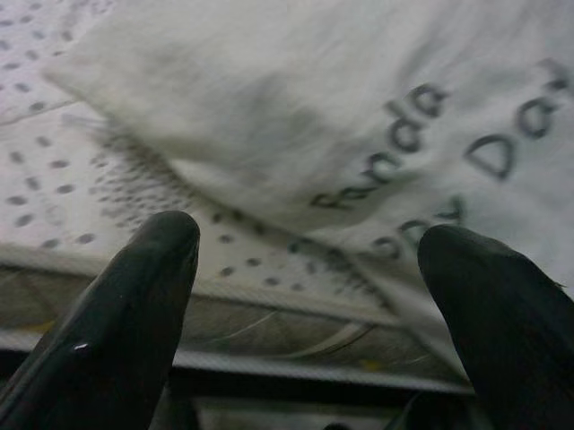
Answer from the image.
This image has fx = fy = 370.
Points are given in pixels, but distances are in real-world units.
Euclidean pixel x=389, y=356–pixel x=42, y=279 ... 24.1 cm
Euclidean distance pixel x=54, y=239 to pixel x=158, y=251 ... 17.0 cm
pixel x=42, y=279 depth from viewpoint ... 20.4 cm
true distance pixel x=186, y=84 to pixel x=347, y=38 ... 8.0 cm
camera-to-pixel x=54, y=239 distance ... 20.7 cm
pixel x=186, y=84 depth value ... 17.8 cm
